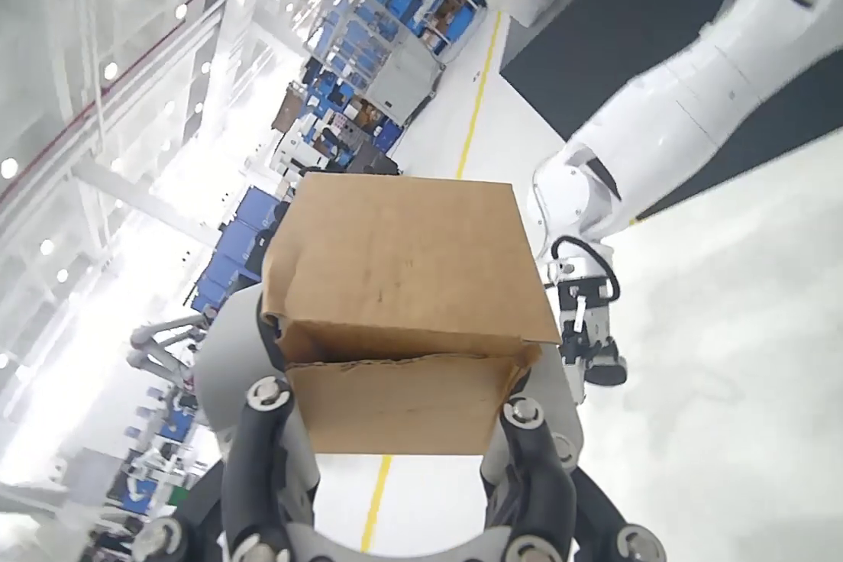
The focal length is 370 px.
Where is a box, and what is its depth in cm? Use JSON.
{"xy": [404, 295], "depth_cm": 10.5}
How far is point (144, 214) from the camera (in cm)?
694.7
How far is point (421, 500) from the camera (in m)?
1.79
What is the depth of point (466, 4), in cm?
587.3
